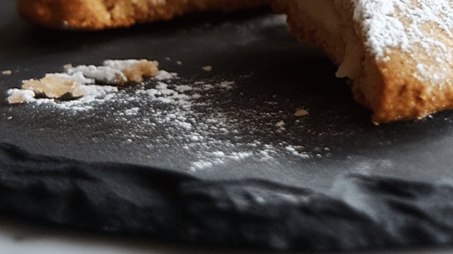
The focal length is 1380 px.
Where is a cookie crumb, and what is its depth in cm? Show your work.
Location: (83, 81)
Endpoints: (6, 98), (157, 66)
Size in the image = √((157 − 6)² + (98 − 66)²) = 154 px
Physical size ≈ 2.9 cm
Depth = focal length × physical size ÷ size in the image = 1380 × 2.9 ÷ 154 = 26.0 cm
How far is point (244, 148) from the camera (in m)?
0.237
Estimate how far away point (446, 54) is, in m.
0.246
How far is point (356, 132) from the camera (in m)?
0.242
